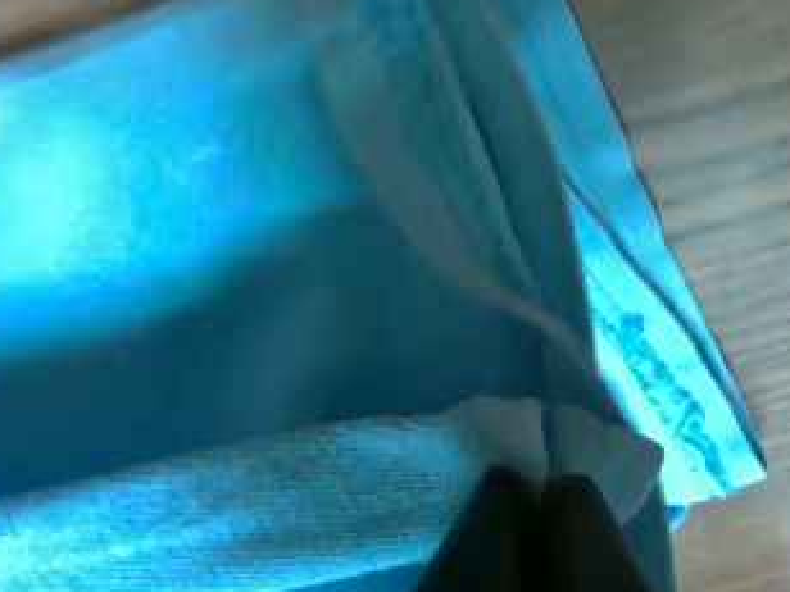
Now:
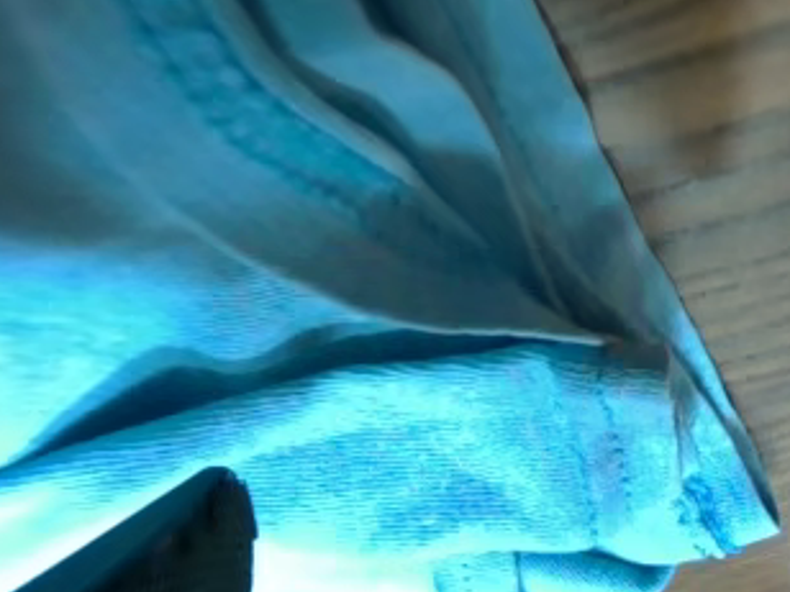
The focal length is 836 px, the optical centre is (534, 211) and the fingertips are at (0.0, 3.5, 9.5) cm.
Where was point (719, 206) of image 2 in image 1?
[716, 213]
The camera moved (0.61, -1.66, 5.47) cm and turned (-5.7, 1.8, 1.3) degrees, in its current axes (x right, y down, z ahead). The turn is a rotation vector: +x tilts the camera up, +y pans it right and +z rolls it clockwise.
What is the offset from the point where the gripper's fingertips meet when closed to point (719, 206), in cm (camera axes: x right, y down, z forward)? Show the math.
Same point in image 1: (716, 213)
Lens distortion: small
With the camera's turn undone = (716, 213) rotated by (5.7, -1.8, -1.3) degrees = (689, 126)
Parallax in y = 126 - 206 = -80 px
Pixels from centre = 126 - 211 = -85 px
Depth = (focal length · move down - pixels from centre · move ahead) / parallax = (836 · (-1.66) - (-85) · 5.47) / (-80) = (-1387.76 - (-464.95)) / (-80) = -922.81 / (-80) = 11.5 cm
Right of the camera = (x - centre x) · depth / focal length = (719 - 534) · 11.5 / 836 = 2.5 cm
Down from the camera = (y - centre y) · depth / focal length = (206 - 211) · 11.5 / 836 = -0.1 cm
Offset = (right, down, depth) - fingertips = (2.5, -0.1, 11.5) - (0.0, 3.5, 9.5) = (2.5, -3.6, 2.0) cm
If I closed now, would that point be between the fingertips? no
